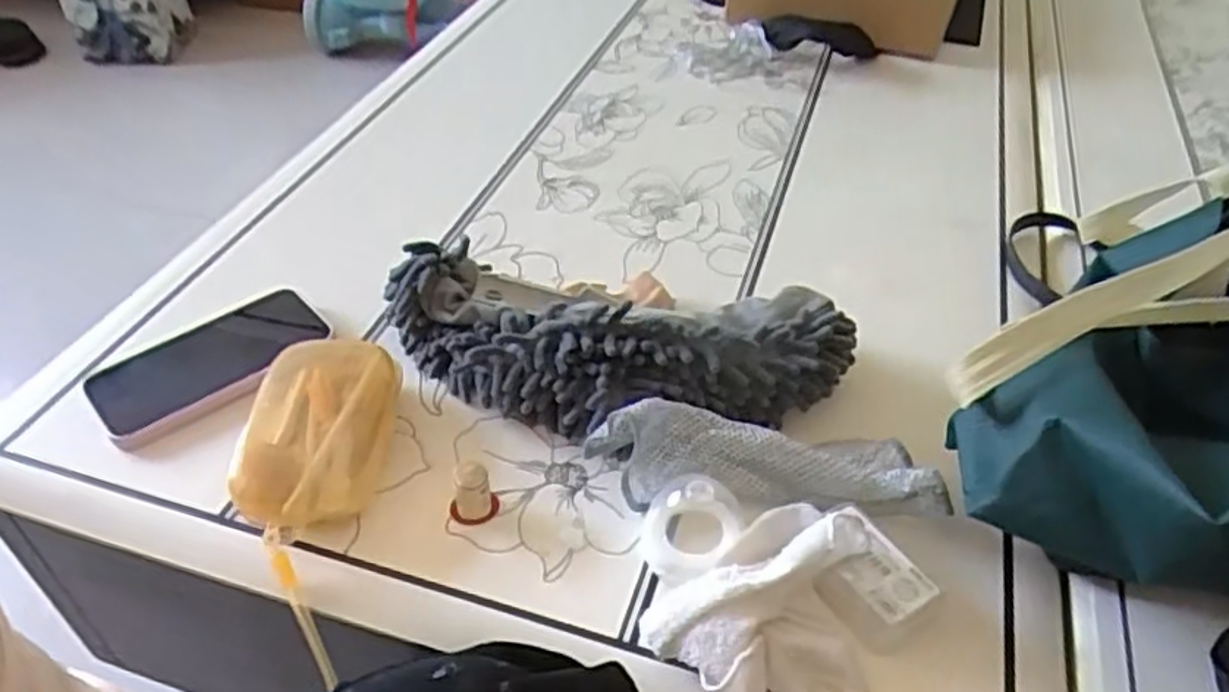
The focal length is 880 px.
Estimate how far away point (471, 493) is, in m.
0.52
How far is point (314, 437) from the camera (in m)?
0.55
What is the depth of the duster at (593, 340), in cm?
60.2
